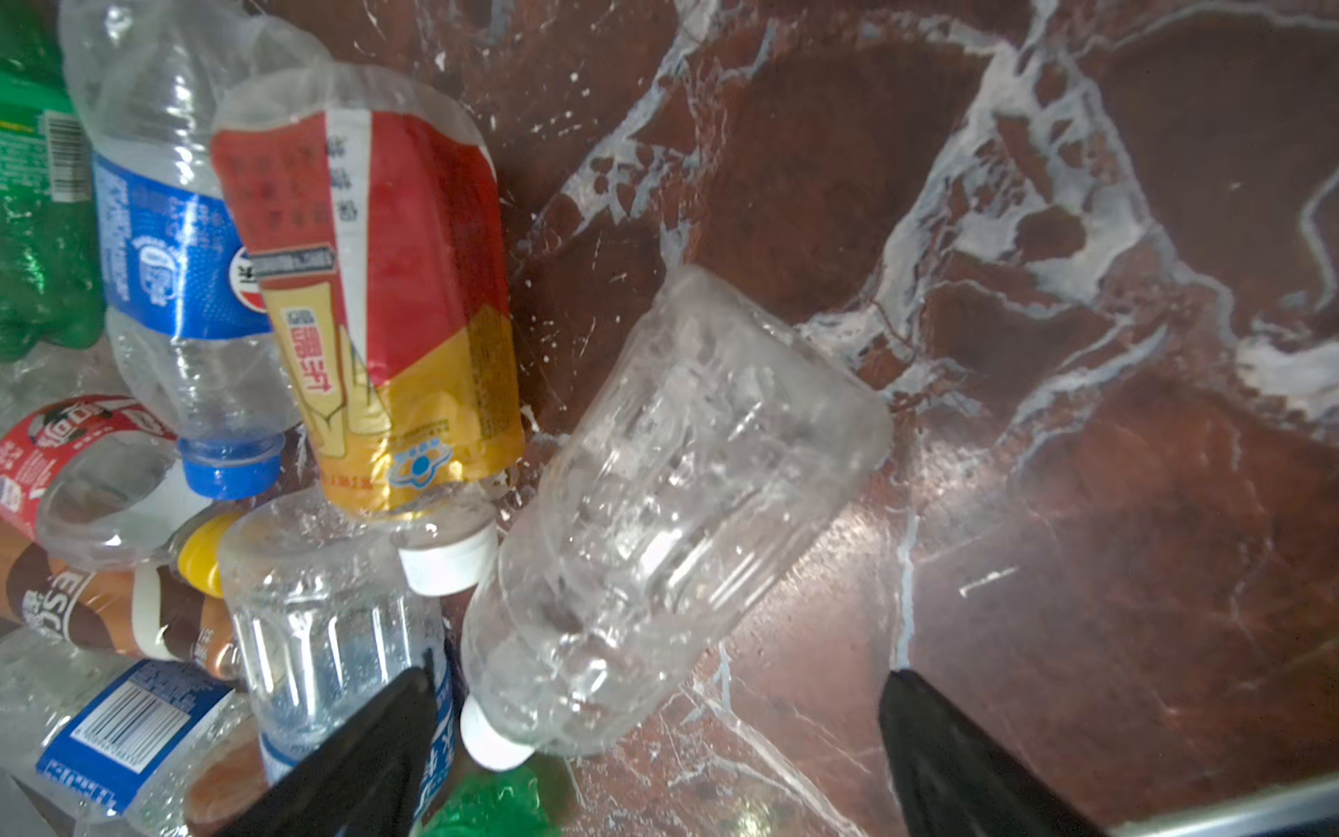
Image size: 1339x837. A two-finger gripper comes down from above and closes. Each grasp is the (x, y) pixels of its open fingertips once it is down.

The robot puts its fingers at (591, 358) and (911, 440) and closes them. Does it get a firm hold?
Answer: Yes

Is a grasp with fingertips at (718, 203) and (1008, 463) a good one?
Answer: No

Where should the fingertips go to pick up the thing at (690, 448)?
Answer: [[537, 429], [768, 626]]

